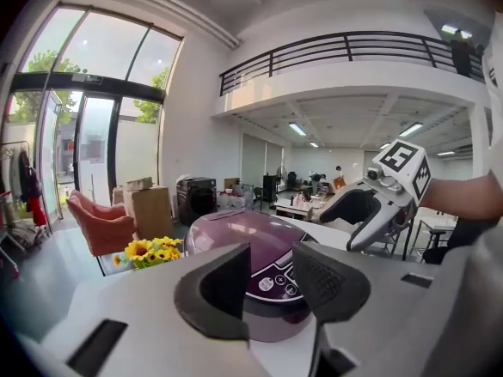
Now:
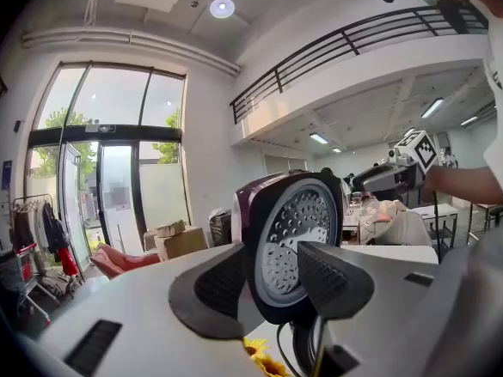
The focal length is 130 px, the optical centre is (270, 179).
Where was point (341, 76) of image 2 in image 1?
[328, 76]
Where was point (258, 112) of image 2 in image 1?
[244, 89]
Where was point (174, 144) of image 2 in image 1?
[155, 104]
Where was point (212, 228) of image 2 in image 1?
[179, 191]
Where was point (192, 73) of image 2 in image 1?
[190, 37]
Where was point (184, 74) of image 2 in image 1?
[182, 36]
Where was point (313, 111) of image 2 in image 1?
[296, 101]
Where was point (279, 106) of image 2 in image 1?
[265, 88]
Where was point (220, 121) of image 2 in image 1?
[206, 90]
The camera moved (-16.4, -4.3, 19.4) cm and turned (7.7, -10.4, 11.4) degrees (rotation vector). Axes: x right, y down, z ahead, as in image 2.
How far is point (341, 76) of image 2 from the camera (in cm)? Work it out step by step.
Match in image 1: (328, 76)
Lens distortion: too large to triangulate
Depth by eye ≈ 144.8 cm
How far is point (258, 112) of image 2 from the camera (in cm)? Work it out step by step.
Match in image 1: (244, 89)
Lens distortion: too large to triangulate
Depth by eye ≈ 251.0 cm
